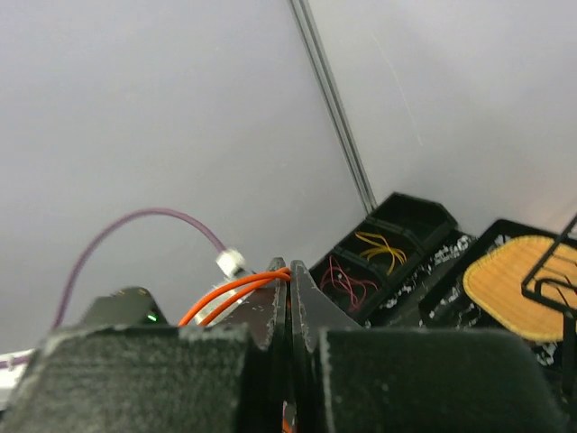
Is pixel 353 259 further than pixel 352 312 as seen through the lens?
Yes

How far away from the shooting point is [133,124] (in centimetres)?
69.1

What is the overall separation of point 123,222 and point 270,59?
480 millimetres

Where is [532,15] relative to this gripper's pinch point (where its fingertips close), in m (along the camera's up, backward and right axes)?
(0.301, -0.332, 0.333)

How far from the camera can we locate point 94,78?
0.634 meters

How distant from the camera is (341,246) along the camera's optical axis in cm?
87.9

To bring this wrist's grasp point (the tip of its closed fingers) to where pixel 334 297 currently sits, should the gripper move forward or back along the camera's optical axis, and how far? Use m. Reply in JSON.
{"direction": "back", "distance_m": 0.035}

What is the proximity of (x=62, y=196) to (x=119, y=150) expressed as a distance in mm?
135

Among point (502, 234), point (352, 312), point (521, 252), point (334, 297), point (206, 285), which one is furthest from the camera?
point (206, 285)

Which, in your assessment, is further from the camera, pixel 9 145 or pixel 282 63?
pixel 282 63

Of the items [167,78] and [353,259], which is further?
[353,259]

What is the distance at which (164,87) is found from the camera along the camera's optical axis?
27.58 inches

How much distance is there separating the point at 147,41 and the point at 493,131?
2.170ft

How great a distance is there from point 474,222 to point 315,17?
59.0 centimetres

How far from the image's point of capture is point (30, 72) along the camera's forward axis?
1.921 ft

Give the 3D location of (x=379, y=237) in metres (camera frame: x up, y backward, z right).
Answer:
(-0.044, -0.897, 0.221)

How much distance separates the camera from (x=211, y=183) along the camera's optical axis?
2.656ft

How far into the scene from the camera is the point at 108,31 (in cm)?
62.5

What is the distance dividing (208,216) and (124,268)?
0.213 meters

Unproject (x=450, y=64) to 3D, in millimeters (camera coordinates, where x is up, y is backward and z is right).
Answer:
(273, -613, 277)

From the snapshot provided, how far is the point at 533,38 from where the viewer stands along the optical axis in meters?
0.496

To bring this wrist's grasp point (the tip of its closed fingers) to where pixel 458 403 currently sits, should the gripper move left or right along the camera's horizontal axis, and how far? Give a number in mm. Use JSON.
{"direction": "right", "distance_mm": 18}

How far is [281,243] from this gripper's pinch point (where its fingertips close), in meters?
0.814

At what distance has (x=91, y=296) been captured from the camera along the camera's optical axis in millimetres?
741

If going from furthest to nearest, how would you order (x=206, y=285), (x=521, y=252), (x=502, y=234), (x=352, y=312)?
(x=206, y=285) → (x=502, y=234) → (x=521, y=252) → (x=352, y=312)

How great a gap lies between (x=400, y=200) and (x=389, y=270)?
0.210m

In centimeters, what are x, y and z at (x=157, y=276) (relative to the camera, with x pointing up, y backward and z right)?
(-12.8, -80.3, -30.7)
